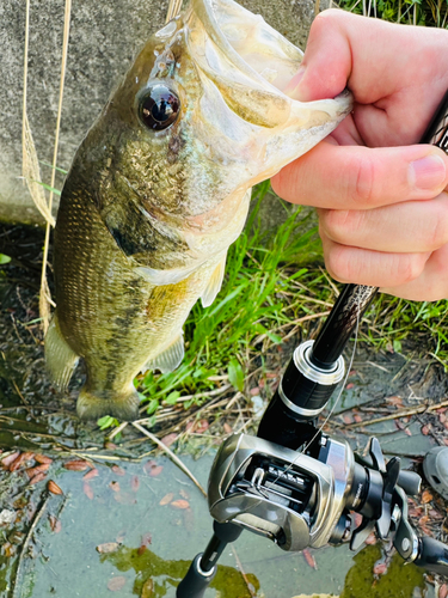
Operator: What's the distance from my viewpoint to the baitcasting reel seen at (311, 494), in cm?
Robot: Roughly 29.3 cm
